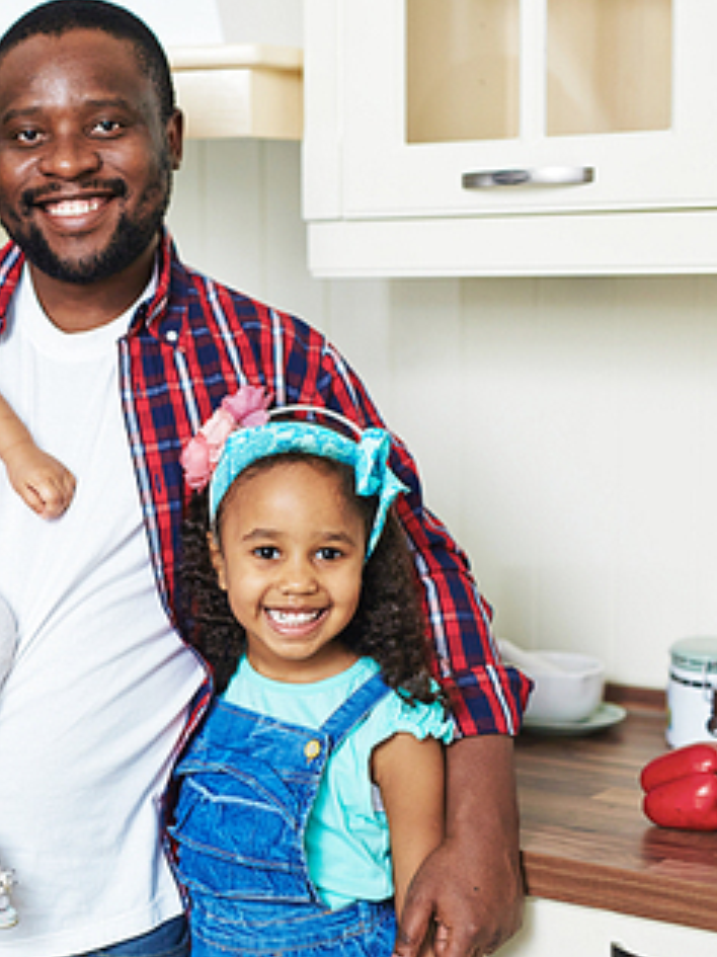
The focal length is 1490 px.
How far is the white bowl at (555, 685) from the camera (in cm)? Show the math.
Endpoints: (513, 664), (603, 665)
True size ≈ 11.0 cm
Size in pixels = √((603 - 513)² + (665 - 664)²) = 90 px
Depth = focal length × true size / size in pixels = 1490 × 11.0 / 90 = 182.1 cm
